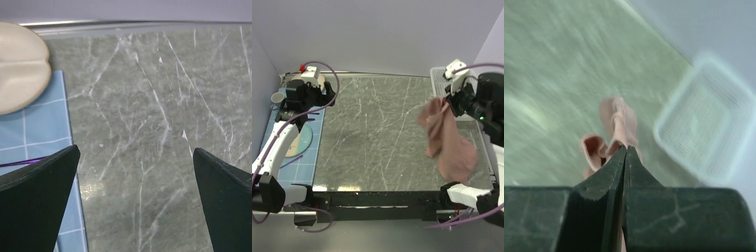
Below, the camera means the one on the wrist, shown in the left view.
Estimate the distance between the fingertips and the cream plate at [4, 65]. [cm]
About 39.0 cm from the cream plate at [4, 65].
